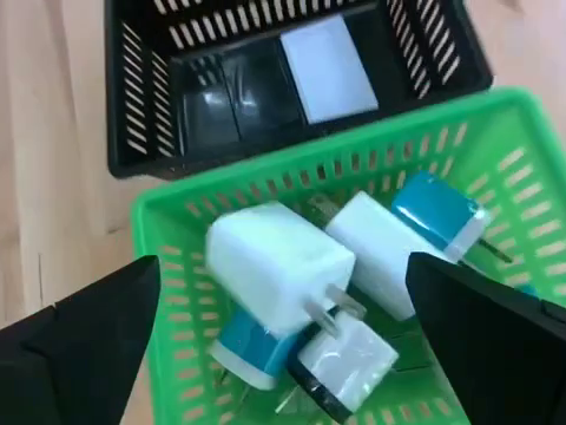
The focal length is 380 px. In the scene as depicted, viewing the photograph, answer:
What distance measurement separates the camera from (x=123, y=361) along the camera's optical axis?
0.266 ft

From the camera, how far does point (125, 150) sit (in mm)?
165

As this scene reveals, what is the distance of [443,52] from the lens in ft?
0.55

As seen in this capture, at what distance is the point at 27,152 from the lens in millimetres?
234

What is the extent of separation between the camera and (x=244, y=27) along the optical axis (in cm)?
22.2

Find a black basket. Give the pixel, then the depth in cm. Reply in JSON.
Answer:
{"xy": [177, 106], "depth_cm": 21.9}

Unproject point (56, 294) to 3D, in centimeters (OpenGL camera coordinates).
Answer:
(-12.6, -4.5, -20.4)

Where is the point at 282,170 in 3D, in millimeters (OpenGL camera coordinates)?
(-1, 16, -150)

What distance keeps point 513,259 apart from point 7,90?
31.5cm

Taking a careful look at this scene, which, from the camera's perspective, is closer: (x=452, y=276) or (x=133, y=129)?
(x=452, y=276)

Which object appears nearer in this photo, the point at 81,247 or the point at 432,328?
the point at 432,328

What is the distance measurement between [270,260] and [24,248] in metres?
0.16

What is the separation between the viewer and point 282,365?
0.15 m

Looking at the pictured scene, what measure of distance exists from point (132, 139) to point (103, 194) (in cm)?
6.2

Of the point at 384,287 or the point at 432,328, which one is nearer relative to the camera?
the point at 432,328

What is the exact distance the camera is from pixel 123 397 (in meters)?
0.08

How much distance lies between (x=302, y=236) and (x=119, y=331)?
0.09 metres

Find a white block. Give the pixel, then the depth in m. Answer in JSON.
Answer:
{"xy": [277, 270], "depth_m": 0.149}

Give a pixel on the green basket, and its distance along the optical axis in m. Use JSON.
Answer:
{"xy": [495, 141], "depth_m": 0.150}

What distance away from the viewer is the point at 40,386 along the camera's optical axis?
54 millimetres
